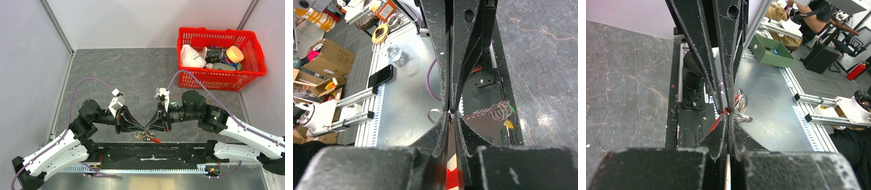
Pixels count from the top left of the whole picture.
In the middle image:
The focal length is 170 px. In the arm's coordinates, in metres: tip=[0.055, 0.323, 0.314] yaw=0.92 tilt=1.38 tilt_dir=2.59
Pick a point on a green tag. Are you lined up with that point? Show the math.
Green tag: at (512, 107)
Where the gripper would land if lowered straight down: (513, 155)
Error right in the picture ≈ 0.016 m
Error up in the picture ≈ 0.116 m
Picture right, in the arm's axes = (cos(yaw), sin(yaw)) = (cos(0.92), sin(0.92)) = (0.606, 0.796)
Picture up, in the arm's axes = (-sin(yaw), cos(yaw)) = (-0.796, 0.606)
Move = error right × picture right + error up × picture up = 0.016 × (0.606, 0.796) + 0.116 × (-0.796, 0.606) = (-0.083, 0.083) m
Goal = tip + move = (0.055, 0.323) + (-0.083, 0.083) = (-0.028, 0.406) m
Distance to move = √((-0.083)² + 0.083²) = 0.117 m
Lined up (within 0.02 m)? 0.117 ≥ 0.02, so no
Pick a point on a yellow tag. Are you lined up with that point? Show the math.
Yellow tag: at (508, 124)
Where the gripper would land if lowered straight down: (513, 155)
Error right in the picture ≈ -0.001 m
Error up in the picture ≈ 0.074 m
Picture right, in the arm's axes = (cos(yaw), sin(yaw)) = (cos(0.92), sin(0.92)) = (0.606, 0.796)
Picture up, in the arm's axes = (-sin(yaw), cos(yaw)) = (-0.796, 0.606)
Move = error right × picture right + error up × picture up = -0.001 × (0.606, 0.796) + 0.074 × (-0.796, 0.606) = (-0.060, 0.044) m
Goal = tip + move = (0.055, 0.323) + (-0.060, 0.044) = (-0.005, 0.367) m
Distance to move = √((-0.060)² + 0.044²) = 0.074 m
Lined up (within 0.02 m)? 0.074 ≥ 0.02, so no
